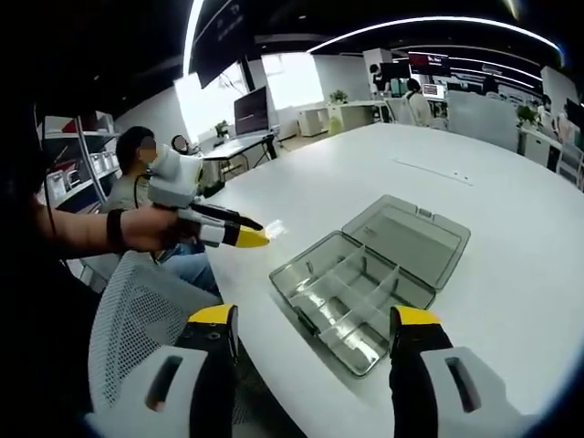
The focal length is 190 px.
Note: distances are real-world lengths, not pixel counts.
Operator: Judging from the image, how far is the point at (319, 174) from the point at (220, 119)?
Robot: 166.5 inches.
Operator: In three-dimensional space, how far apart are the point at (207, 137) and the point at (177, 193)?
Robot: 104.8 inches.
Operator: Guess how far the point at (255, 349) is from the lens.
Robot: 7.6 inches.
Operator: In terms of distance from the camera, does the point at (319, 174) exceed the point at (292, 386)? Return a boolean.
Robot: True
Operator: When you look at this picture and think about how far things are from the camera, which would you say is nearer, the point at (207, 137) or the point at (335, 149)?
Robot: The point at (335, 149).
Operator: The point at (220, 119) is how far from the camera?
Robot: 141.4 inches.
